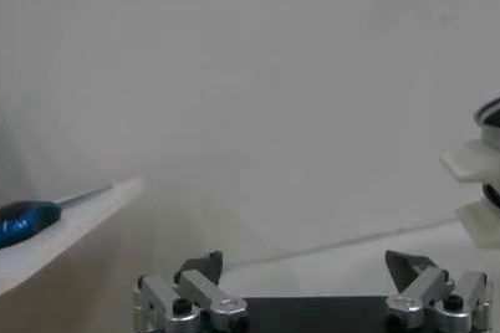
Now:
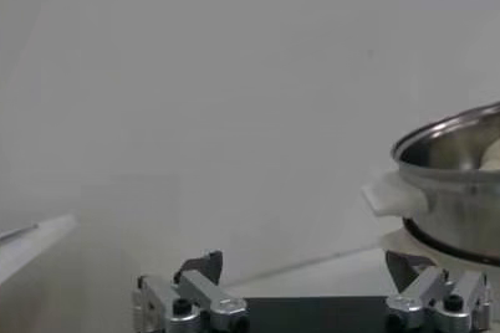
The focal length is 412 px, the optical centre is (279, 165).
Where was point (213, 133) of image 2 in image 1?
[279, 102]
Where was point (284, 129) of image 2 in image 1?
[351, 99]
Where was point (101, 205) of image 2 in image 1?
[169, 170]
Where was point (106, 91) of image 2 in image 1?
[176, 58]
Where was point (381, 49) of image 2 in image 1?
[459, 13]
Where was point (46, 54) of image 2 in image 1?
[121, 22]
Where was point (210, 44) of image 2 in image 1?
[279, 10]
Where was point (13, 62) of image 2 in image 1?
[90, 31]
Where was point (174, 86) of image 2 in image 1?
[242, 53]
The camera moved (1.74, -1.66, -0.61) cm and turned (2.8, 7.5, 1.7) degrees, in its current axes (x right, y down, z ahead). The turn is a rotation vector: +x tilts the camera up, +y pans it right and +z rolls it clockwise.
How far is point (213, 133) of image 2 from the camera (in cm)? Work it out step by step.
Match in image 1: (279, 102)
Lens distortion: small
Without the rotation = (279, 102) rotated by (-2.8, -7.5, -1.7) degrees = (223, 123)
Shift in x = 223 - 213 = 10 px
Pixels from centre = 223 - 279 = -56 px
Depth = (focal length · move right - pixels from centre · move ahead) / shift = (412 · 1.74 - (-56) · (-0.61)) / 10 = (716.88 - 34.16) / 10 = 682.72 / 10 = 68.3 cm
